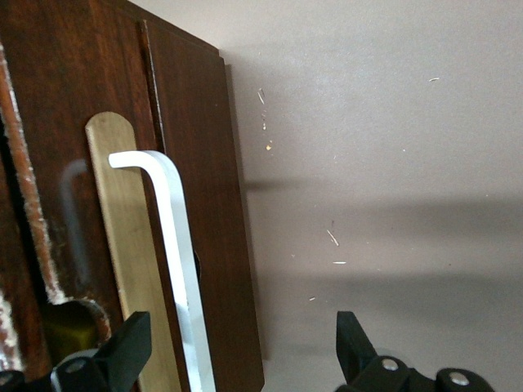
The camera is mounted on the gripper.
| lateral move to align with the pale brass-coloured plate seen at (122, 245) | 6.0 cm left. |
